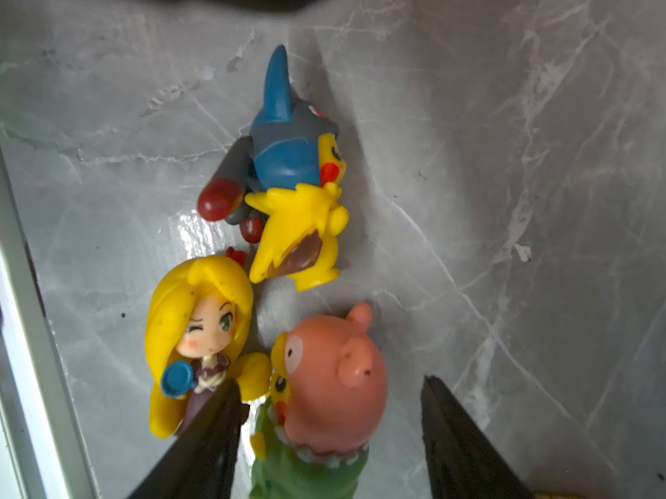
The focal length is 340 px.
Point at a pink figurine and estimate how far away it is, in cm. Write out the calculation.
Location: (330, 363)
Opposite edges: (271, 396), (378, 424)
Size in pixels = sqrt((378 - 271)^2 + (424 - 396)^2) = 111 px
True size: about 3.5 cm
Depth = focal length * true size / size in pixels = 340 * 3.5 / 111 = 10.7 cm
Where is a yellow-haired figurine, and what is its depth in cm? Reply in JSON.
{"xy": [196, 328], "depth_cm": 11.0}
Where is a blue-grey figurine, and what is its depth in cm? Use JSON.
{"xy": [288, 147], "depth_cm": 10.5}
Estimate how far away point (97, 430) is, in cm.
13.8
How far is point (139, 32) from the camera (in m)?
0.144
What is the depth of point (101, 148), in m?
0.142
